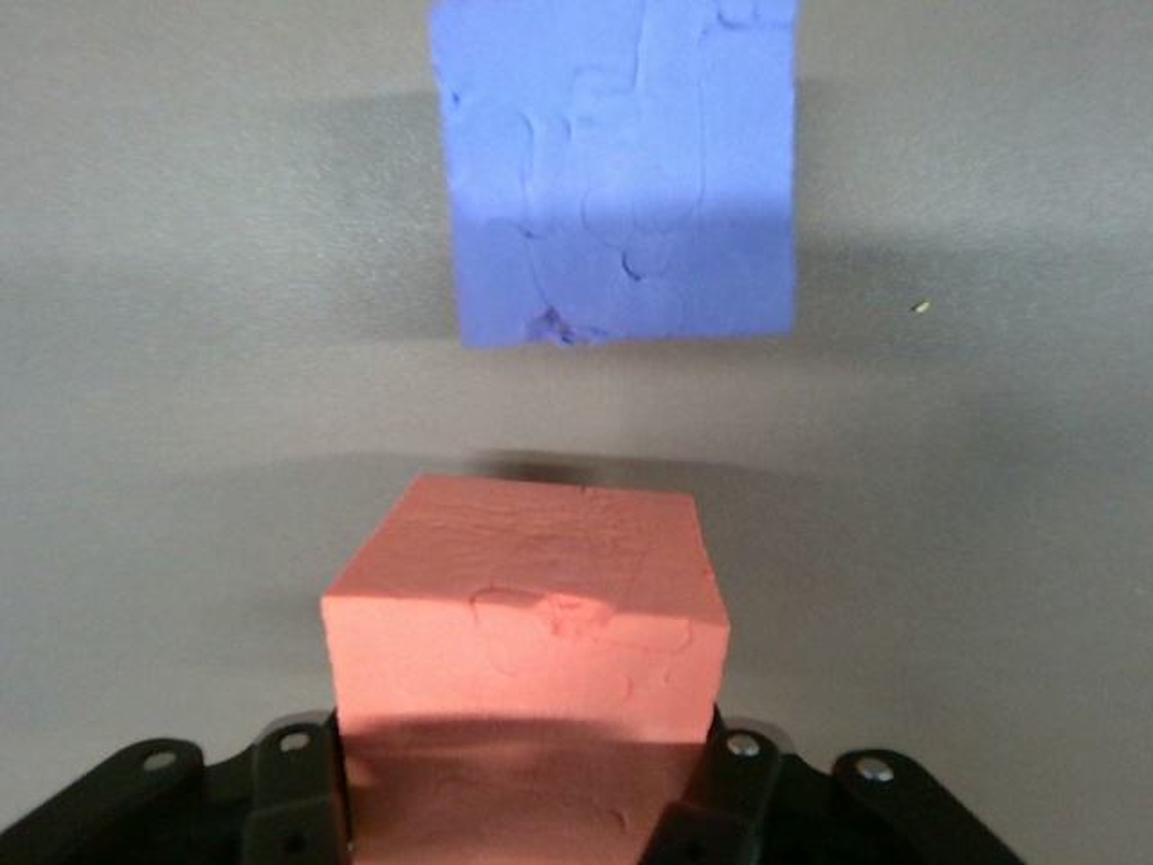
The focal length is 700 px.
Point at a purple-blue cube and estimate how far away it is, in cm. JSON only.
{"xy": [618, 130], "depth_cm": 12.1}
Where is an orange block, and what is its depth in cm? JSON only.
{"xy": [530, 631], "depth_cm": 11.2}
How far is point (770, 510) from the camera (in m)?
0.198
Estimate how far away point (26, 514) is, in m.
0.198
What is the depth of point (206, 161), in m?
0.175
